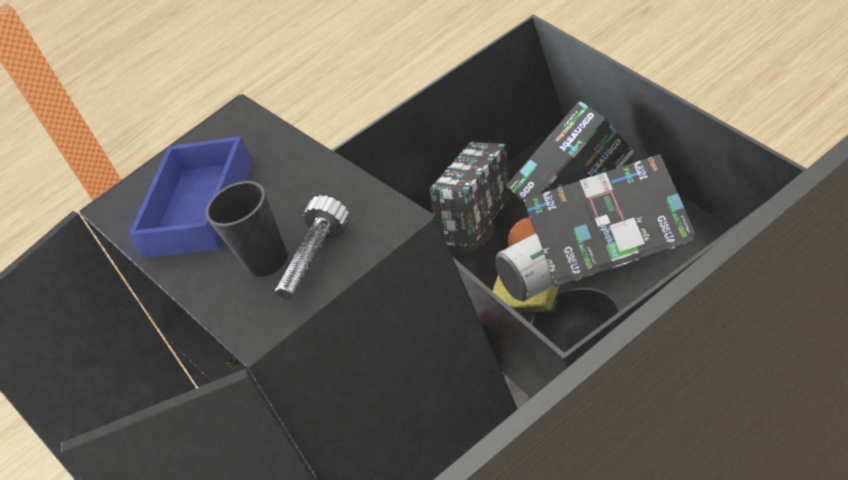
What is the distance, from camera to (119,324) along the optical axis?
5.737 ft

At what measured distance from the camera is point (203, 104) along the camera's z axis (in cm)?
422.8

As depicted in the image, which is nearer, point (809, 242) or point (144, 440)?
point (809, 242)

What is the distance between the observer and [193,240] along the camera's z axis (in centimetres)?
150.5

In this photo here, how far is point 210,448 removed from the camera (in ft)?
4.59

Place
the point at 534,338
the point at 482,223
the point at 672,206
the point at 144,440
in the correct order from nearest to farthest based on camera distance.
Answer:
1. the point at 144,440
2. the point at 534,338
3. the point at 672,206
4. the point at 482,223

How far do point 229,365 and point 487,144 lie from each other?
1.918ft

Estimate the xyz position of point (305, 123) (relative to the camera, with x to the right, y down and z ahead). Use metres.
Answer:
(-0.356, -0.350, 3.974)

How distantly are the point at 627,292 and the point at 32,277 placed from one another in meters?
0.82

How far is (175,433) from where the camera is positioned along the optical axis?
4.507 feet

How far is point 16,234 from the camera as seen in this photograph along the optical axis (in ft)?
13.25

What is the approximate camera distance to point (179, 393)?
6.102ft

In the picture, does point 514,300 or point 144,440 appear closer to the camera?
point 144,440

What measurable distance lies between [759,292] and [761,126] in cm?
229.5

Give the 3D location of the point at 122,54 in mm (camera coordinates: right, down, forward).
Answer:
(-1055, -649, 4623)

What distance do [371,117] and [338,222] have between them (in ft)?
8.14

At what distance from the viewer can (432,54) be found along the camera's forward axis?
4022 mm
